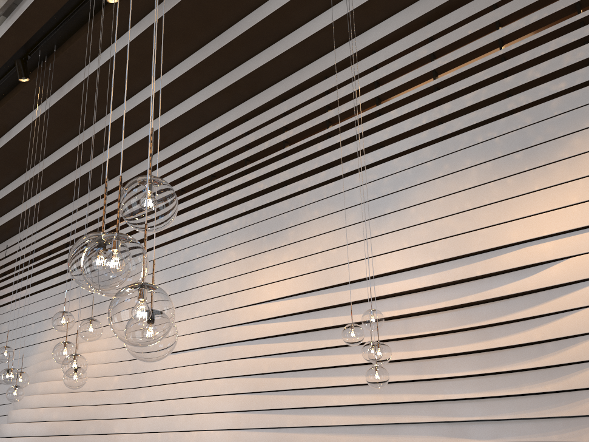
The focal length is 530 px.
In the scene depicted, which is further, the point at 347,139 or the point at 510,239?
the point at 347,139

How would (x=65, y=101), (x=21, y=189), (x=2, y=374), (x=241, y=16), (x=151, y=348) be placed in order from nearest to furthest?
(x=151, y=348) < (x=2, y=374) < (x=241, y=16) < (x=65, y=101) < (x=21, y=189)

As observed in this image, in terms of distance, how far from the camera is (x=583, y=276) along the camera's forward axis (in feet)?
12.1

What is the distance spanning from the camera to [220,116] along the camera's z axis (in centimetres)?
685

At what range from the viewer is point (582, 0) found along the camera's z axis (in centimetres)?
435

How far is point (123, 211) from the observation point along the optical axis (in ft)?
5.00

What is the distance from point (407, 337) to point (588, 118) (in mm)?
2196

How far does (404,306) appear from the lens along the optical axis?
15.1 feet

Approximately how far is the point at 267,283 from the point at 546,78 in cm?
306

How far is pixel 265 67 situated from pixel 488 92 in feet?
8.23

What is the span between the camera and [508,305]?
13.4ft

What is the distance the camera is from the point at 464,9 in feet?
16.5

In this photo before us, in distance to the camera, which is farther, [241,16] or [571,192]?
[241,16]

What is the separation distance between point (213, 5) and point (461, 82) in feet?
8.69

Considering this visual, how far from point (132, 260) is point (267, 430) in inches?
173

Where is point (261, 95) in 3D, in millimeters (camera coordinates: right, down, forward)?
(-383, -1451, 6421)

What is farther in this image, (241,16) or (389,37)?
(241,16)

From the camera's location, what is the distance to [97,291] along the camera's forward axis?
4.34 ft

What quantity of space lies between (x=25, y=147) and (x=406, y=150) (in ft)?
19.5

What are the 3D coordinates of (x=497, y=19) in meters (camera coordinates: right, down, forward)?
(1.71, -1.68, 4.77)

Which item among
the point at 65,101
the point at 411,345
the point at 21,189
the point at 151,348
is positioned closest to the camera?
the point at 151,348

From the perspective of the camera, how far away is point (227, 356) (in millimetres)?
5646

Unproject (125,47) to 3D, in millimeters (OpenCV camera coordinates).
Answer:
(-1897, -1925, 6219)
